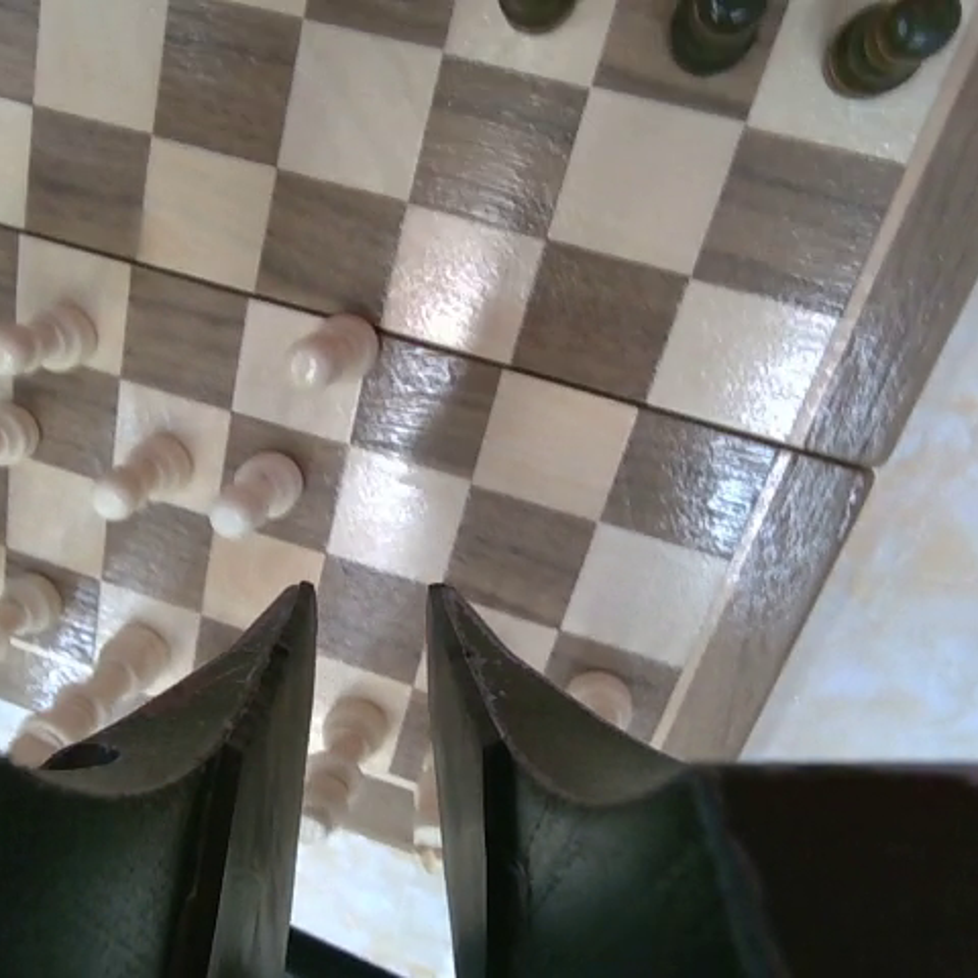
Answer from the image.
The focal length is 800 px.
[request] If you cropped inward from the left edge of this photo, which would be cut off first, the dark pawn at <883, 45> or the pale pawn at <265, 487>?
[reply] the pale pawn
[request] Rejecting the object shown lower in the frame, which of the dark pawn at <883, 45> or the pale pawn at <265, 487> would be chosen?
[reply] the dark pawn
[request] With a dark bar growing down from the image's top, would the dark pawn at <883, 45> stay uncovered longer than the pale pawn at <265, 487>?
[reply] no
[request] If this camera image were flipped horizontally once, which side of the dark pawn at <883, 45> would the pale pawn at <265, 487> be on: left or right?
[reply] right
